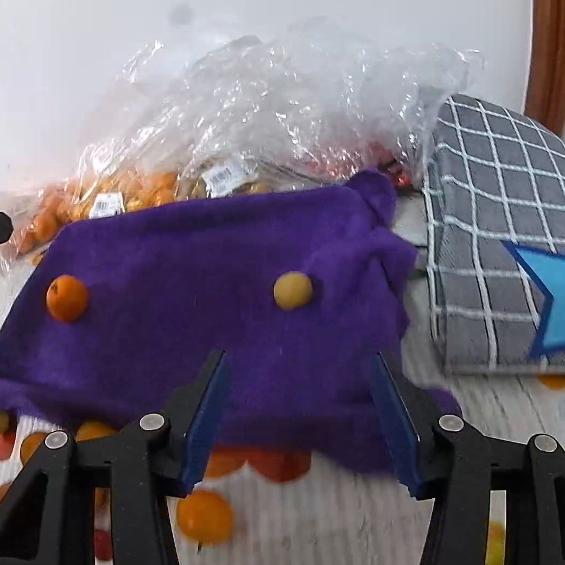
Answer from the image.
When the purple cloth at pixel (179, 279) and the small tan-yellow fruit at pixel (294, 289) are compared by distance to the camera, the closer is the small tan-yellow fruit.
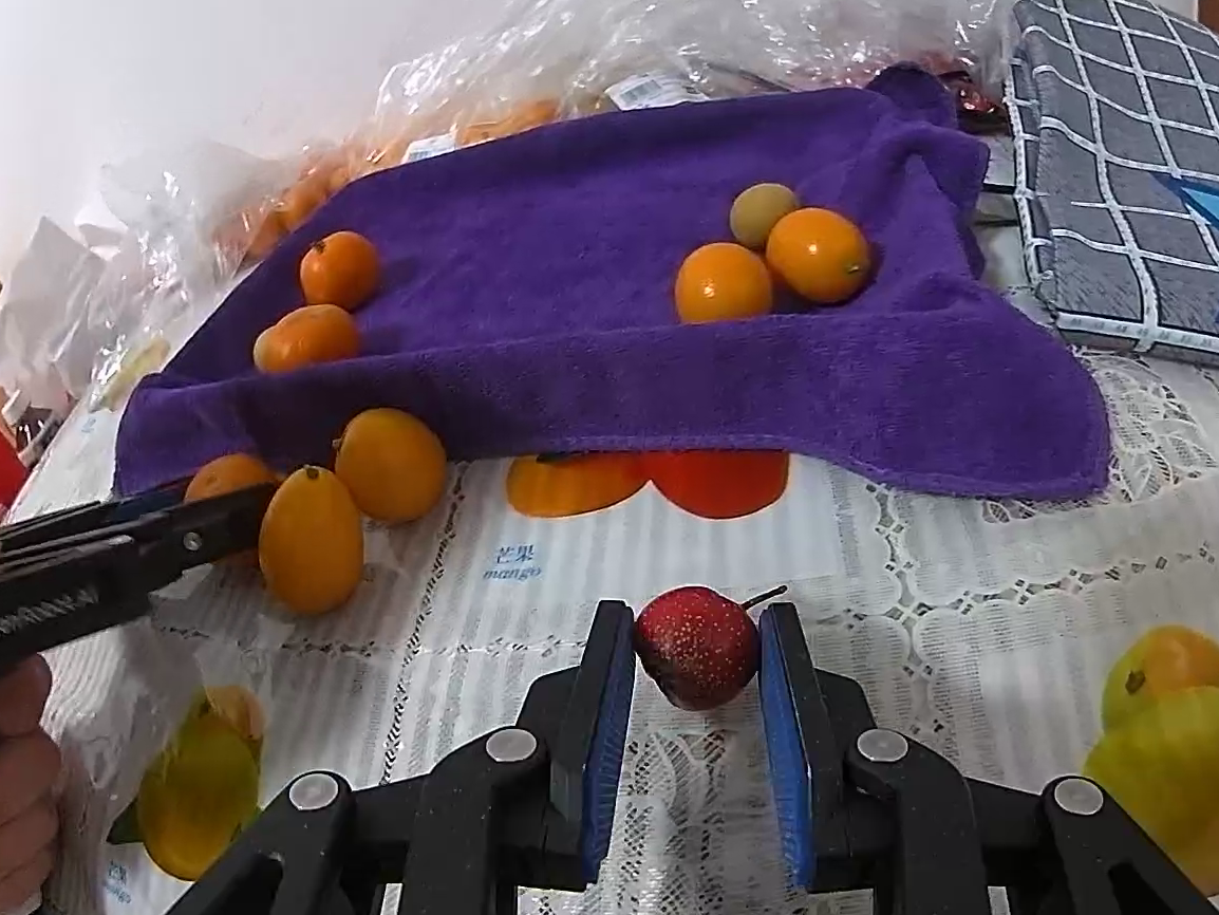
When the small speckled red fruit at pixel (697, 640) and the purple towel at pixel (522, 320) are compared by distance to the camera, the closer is the small speckled red fruit.
